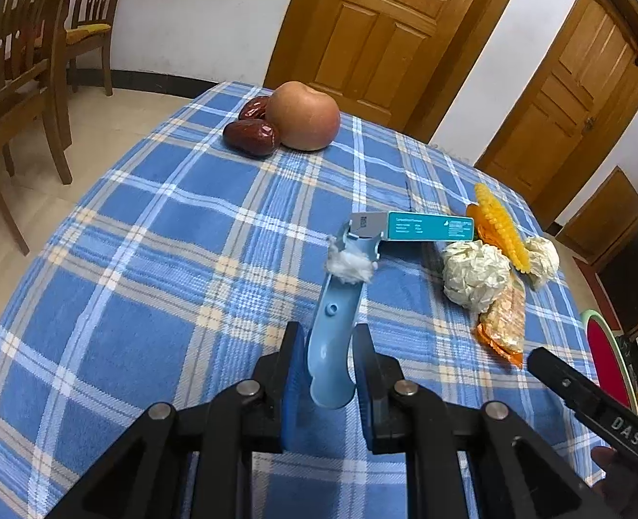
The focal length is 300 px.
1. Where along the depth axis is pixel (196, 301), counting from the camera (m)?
0.15
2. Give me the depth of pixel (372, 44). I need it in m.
1.32
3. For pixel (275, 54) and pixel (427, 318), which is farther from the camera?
pixel (275, 54)
